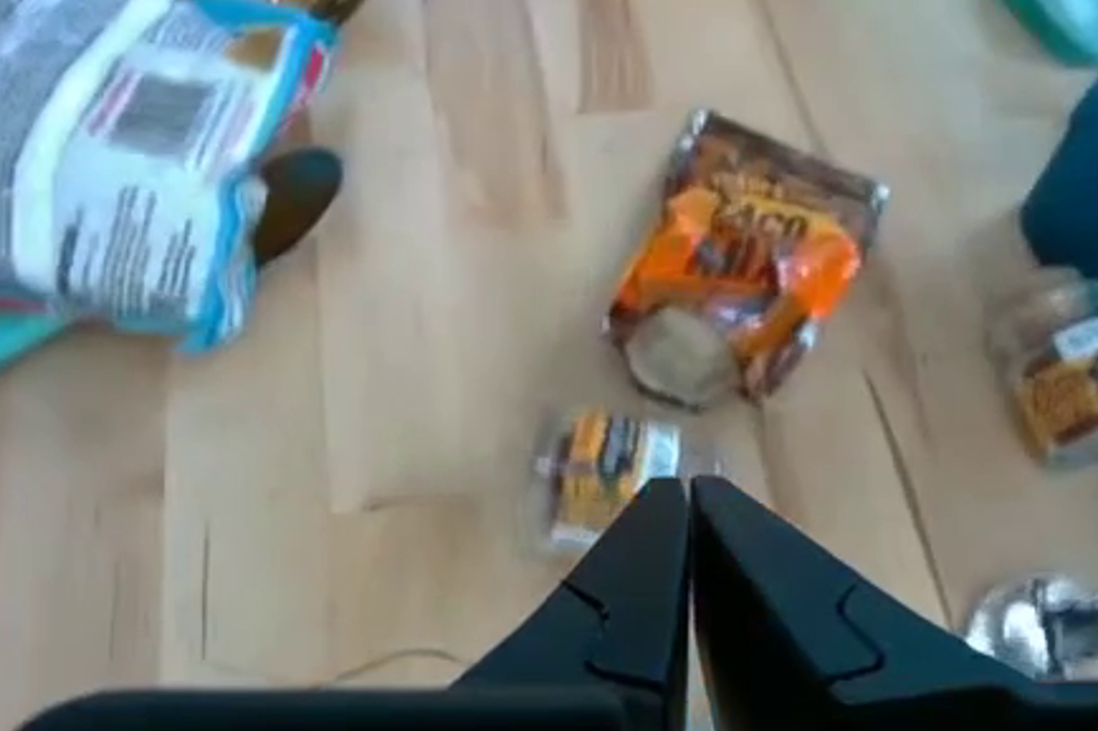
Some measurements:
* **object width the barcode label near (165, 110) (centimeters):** 2.1
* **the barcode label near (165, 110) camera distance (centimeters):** 23.2
